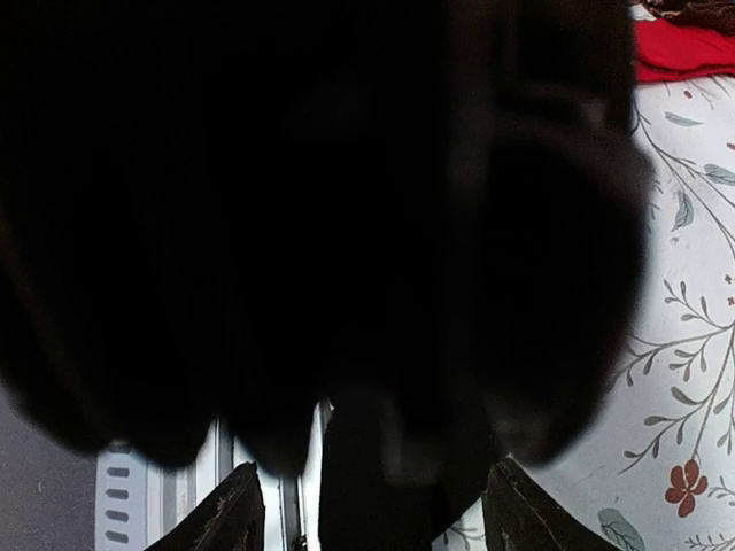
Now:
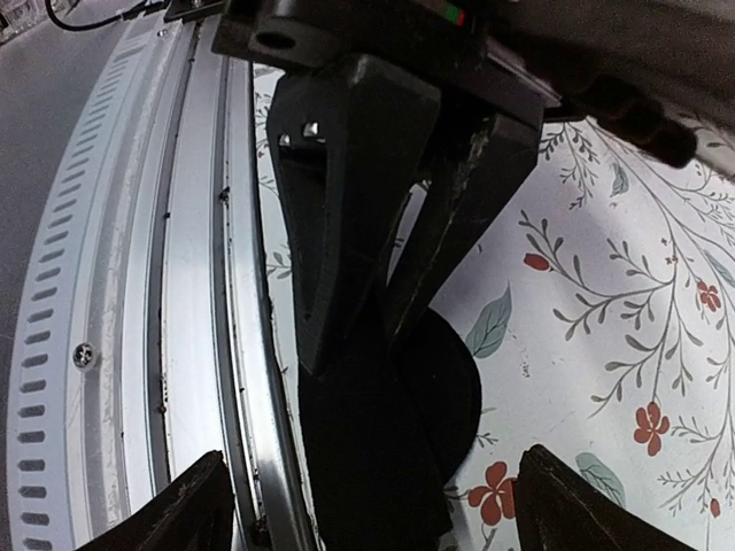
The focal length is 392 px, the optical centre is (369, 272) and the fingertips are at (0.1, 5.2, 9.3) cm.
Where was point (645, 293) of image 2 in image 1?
[700, 340]
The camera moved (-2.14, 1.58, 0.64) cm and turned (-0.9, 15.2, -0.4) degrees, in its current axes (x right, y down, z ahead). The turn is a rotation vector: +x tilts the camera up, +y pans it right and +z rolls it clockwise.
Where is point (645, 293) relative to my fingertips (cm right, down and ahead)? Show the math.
Same point in image 1: (700, 340)
Lens distortion: too large to triangulate
Depth ≈ 13.3 cm
Right of the camera ≈ 11.4 cm
Down from the camera ≈ 0.8 cm
From the fingertips = (right, down, depth) - fingertips = (11.4, 0.8, 13.3) - (0.1, 5.2, 9.3) = (11.3, -4.4, 4.0) cm
Would the fingertips close on that exact spot? no
